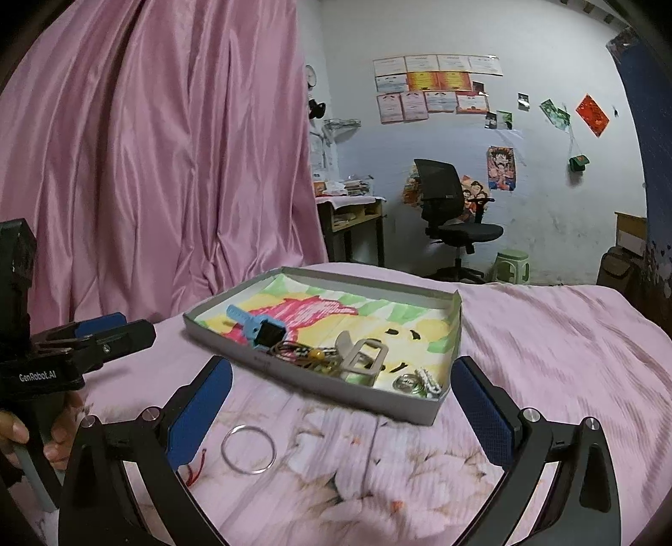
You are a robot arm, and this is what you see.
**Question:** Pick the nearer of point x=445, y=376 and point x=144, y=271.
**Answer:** point x=445, y=376

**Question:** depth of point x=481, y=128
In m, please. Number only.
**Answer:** 1.635

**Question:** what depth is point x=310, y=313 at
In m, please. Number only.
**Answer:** 0.401

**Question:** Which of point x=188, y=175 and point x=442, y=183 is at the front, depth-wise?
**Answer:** point x=188, y=175

